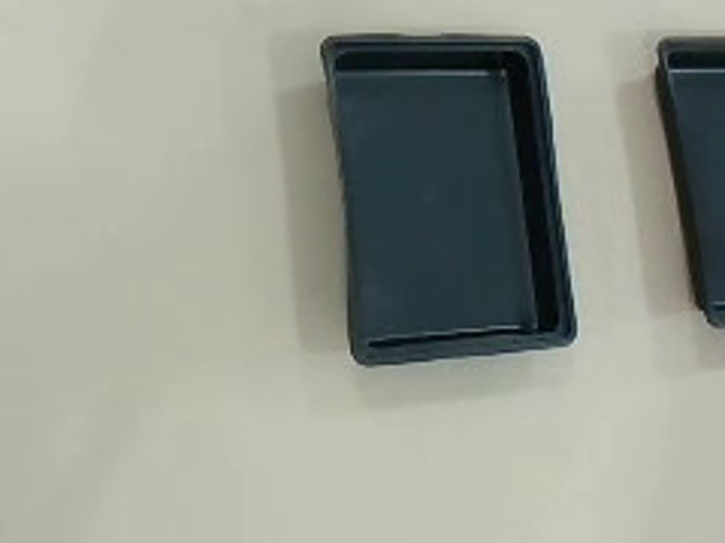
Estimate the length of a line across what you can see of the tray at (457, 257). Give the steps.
Real size: about 12.6 cm
Edges: (345, 202), (552, 181)
Size in pixels = sqrt((552 - 345)^2 + (202 - 181)^2) = 208 px
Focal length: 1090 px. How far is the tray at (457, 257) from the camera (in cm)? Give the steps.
Depth = focal length * real size / size in pixels = 1090 * 12.6 / 208 = 66.0 cm
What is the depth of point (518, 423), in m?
0.654
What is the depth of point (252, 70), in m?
0.620
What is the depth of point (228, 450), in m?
0.612
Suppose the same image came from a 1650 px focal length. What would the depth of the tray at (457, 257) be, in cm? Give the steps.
Depth = focal length * real size / size in pixels = 1650 * 12.6 / 208 = 100.0 cm
